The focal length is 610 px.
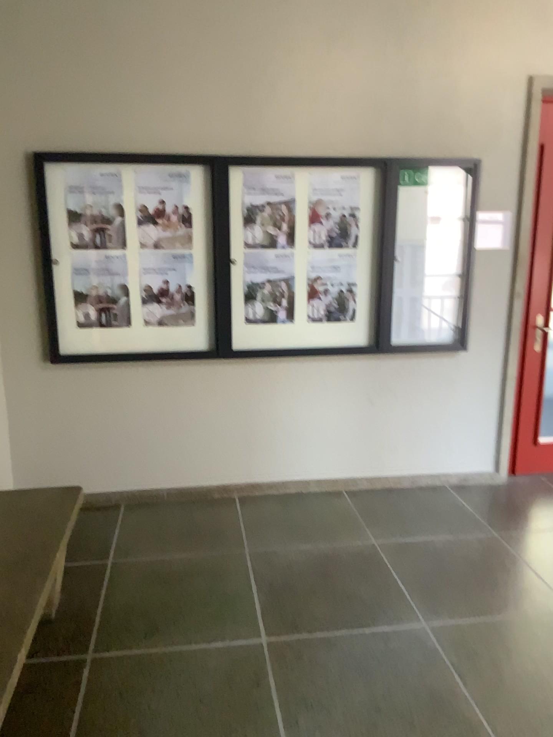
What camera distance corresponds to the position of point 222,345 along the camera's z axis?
3.57m

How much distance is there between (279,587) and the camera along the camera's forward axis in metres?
2.80

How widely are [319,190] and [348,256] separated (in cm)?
41

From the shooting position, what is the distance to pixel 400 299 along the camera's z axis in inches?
145

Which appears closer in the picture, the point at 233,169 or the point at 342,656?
the point at 342,656

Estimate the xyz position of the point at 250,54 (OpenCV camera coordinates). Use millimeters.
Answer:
(-132, -1636, 3268)

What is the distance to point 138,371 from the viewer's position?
353 centimetres

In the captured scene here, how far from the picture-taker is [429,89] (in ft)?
11.3

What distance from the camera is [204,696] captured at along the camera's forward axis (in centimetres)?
214

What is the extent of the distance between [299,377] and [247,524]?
0.91 metres

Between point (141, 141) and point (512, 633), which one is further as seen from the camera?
point (141, 141)

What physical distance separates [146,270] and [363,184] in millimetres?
1319

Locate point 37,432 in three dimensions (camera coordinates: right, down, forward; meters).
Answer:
(-1.37, 0.41, 3.52)

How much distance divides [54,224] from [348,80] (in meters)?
1.79

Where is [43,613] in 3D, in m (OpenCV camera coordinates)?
(-0.94, 1.02, 2.47)

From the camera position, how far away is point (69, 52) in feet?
10.3

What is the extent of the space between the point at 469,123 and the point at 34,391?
115 inches

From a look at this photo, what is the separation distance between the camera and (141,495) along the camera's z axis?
12.0ft

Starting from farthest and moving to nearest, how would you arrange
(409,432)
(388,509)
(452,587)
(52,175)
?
(409,432)
(388,509)
(52,175)
(452,587)

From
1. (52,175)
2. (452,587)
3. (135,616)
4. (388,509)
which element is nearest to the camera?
(135,616)

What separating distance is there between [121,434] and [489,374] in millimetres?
2302

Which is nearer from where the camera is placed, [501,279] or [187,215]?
[187,215]

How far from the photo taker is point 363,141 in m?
3.45
